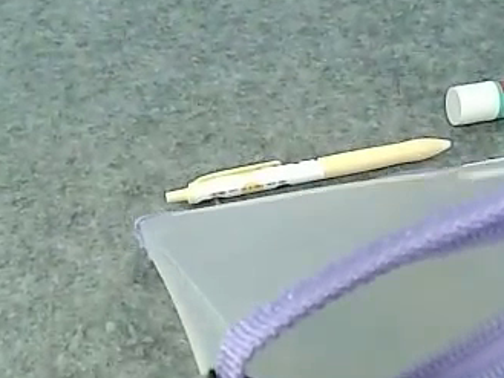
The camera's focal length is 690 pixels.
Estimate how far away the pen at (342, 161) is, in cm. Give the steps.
True span ≈ 14.5 cm
Edge pixels: (166, 195), (449, 141)
Span in the image = √((449 - 166)² + (195 - 141)²) = 288 px
Distance from the camera = focal length · true span / span in the image = 690 · 14.5 / 288 = 34.7 cm
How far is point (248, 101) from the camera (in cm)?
37.1
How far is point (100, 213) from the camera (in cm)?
33.3
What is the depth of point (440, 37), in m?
0.40
